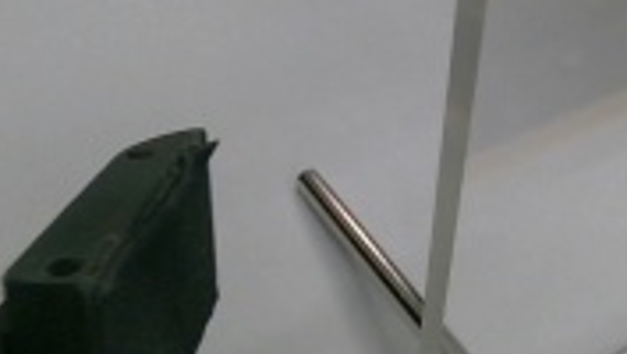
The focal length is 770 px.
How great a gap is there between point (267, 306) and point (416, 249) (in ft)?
0.117

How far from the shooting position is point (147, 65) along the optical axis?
0.651 feet

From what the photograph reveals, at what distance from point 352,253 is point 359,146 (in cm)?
3.4

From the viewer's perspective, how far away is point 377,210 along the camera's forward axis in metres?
0.178

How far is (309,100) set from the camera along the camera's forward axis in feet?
0.643

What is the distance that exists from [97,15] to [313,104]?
0.063 metres

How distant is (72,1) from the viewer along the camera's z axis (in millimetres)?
210

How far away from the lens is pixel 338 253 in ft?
0.558

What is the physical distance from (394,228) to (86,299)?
0.114 metres

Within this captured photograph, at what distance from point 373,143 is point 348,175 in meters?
0.012

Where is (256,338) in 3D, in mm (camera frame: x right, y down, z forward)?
(-11, 32, 157)

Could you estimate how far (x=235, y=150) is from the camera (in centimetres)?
18.5

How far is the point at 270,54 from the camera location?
0.205 metres

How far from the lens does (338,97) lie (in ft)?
0.650

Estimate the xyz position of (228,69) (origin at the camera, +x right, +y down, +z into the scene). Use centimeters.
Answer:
(-2.1, -2.8, 20.0)

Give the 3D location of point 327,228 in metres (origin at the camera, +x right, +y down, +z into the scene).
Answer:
(0.004, 0.011, 0.174)

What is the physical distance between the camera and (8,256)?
0.164 meters
